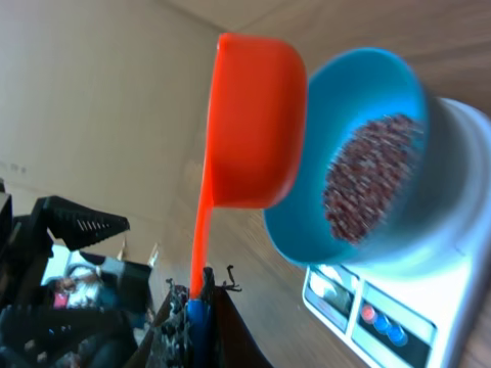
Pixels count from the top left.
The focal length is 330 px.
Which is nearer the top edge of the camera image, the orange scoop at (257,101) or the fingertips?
the orange scoop at (257,101)
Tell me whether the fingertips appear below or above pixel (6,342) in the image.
above
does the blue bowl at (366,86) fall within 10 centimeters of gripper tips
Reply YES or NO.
NO
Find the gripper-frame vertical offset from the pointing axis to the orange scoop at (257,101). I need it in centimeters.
5.1 centimeters up
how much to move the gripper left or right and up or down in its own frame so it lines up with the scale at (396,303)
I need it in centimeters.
14.3 centimeters right, 11.7 centimeters down
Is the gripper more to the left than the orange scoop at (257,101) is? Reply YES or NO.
YES
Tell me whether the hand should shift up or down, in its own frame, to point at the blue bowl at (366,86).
up
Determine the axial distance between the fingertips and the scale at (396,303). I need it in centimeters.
12.0 centimeters
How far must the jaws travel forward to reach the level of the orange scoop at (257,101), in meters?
0.031 meters
